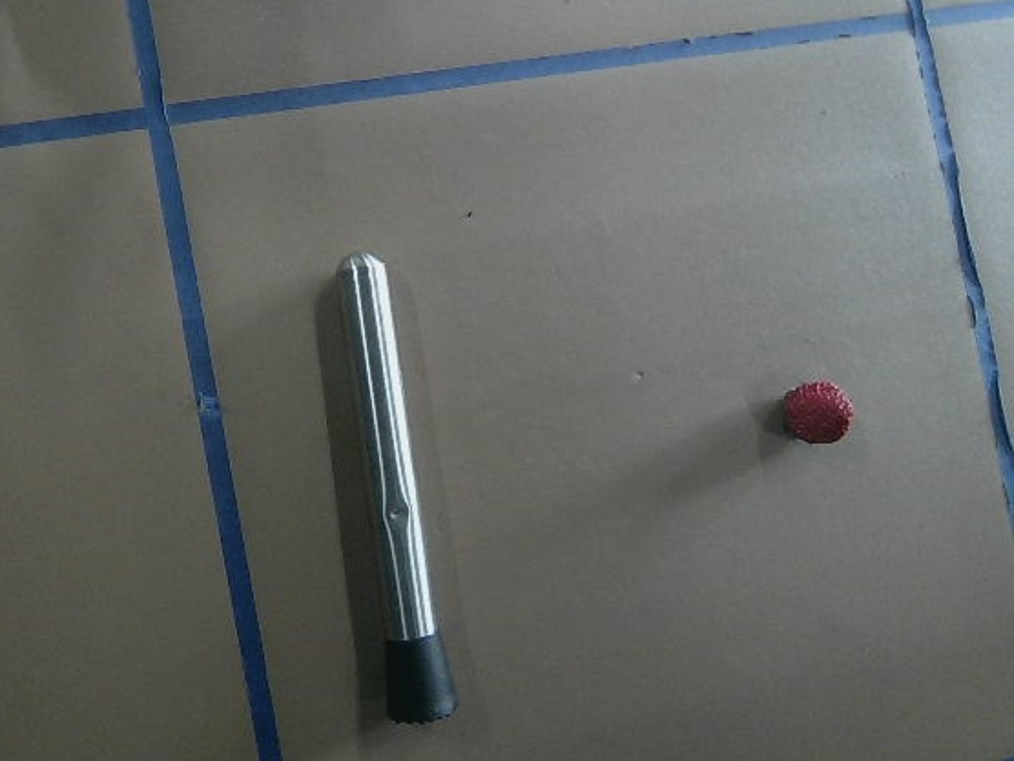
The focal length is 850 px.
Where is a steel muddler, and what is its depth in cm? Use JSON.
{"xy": [391, 493], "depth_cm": 38.0}
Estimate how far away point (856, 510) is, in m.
0.432
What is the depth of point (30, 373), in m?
0.372
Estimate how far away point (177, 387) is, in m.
0.382
